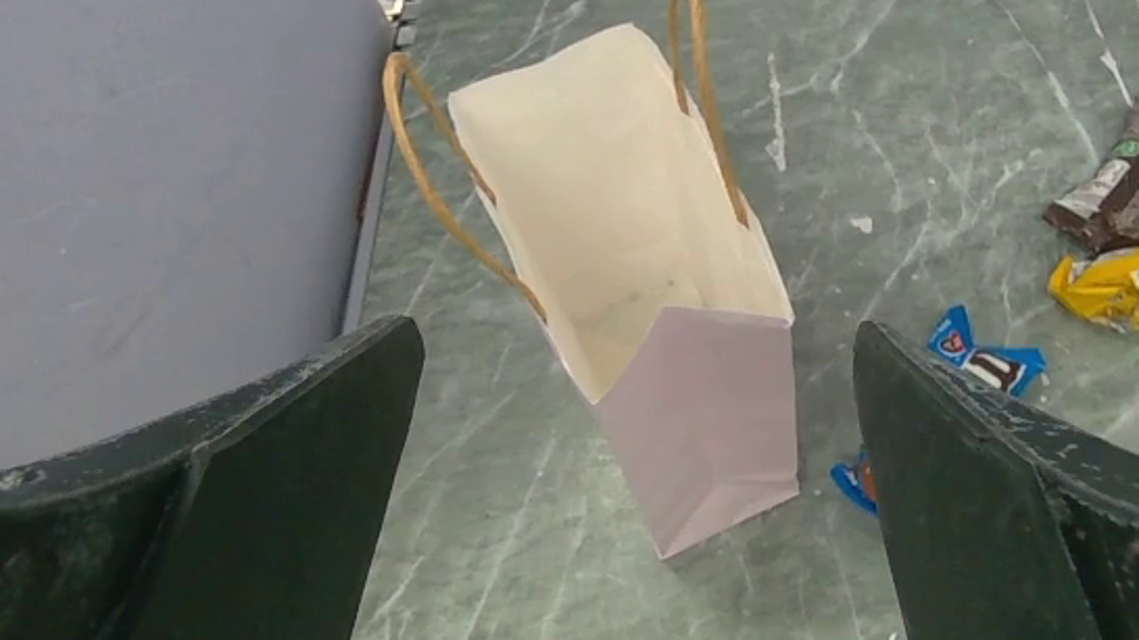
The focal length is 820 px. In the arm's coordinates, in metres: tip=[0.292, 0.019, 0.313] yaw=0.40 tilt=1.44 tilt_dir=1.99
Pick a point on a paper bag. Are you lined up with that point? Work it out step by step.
Paper bag: at (606, 178)
Spot straight below the gripper: (758, 609)
Gap right in the picture ≈ -0.059 m
Gap up in the picture ≈ 0.177 m
Picture right, in the arm's axes = (cos(yaw), sin(yaw)) = (cos(0.40), sin(0.40)) = (0.921, 0.389)
Picture up, in the arm's axes = (-sin(yaw), cos(yaw)) = (-0.389, 0.921)
Move = gap right * picture right + gap up * picture up = -0.059 * (0.921, 0.389) + 0.177 * (-0.389, 0.921) = (-0.123, 0.140) m
Target = tip + move = (0.292, 0.019) + (-0.123, 0.140) = (0.169, 0.159) m
Distance to move = sqrt((-0.123)^2 + 0.140^2) = 0.186 m
Lined up (within 0.02 m)? 0.186 >= 0.02, so no
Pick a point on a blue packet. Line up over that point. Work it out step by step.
Blue packet: at (1008, 370)
Spot straight below the gripper: (758, 609)
Gap right in the picture ≈ 0.134 m
Gap up in the picture ≈ 0.107 m
Picture right, in the arm's axes = (cos(yaw), sin(yaw)) = (cos(0.40), sin(0.40)) = (0.921, 0.389)
Picture up, in the arm's axes = (-sin(yaw), cos(yaw)) = (-0.389, 0.921)
Move = gap right * picture right + gap up * picture up = 0.134 * (0.921, 0.389) + 0.107 * (-0.389, 0.921) = (0.082, 0.151) m
Target = tip + move = (0.292, 0.019) + (0.082, 0.151) = (0.374, 0.170) m
Distance to move = sqrt(0.082^2 + 0.151^2) = 0.172 m
Already lined up (within 0.02 m)? 0.172 >= 0.02, so no
